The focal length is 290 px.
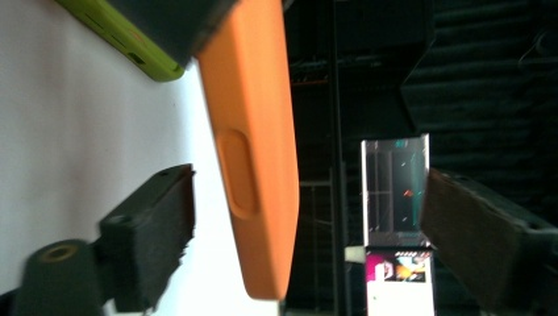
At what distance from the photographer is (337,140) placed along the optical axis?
3.588 ft

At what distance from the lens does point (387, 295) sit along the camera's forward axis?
1.368m

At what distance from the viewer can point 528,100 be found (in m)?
1.588

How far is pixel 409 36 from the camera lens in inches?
48.50

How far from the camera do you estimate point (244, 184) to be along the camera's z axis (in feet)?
0.238

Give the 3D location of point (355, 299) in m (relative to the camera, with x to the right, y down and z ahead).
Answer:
(0.377, 0.694, 1.396)

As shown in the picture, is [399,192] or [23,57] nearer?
[23,57]

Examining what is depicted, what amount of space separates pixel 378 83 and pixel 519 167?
0.958 m

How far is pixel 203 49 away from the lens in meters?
0.061

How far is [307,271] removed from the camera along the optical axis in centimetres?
172.4

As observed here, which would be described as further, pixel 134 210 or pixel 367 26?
pixel 367 26

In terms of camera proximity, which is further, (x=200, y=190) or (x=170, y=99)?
(x=200, y=190)

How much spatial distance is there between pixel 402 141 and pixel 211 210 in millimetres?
1275

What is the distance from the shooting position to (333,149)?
43.22 inches

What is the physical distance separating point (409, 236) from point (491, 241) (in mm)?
1485

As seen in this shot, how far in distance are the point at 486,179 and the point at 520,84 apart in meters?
0.560

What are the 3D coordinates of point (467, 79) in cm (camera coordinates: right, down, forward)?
(108.2, -44.9, 162.7)
